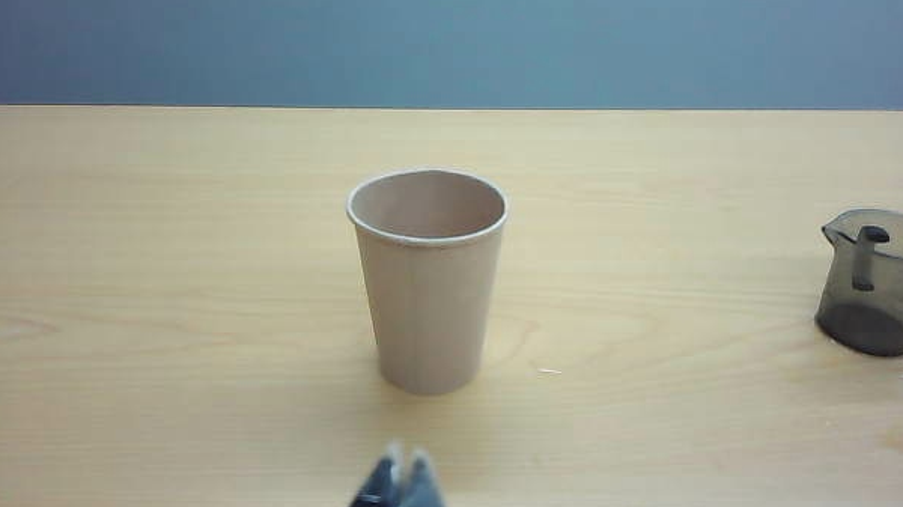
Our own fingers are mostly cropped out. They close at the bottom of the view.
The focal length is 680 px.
Query: Is the paper cup beyond where the jaws end up after a 10 cm advance along their pointing direction?
Result: yes
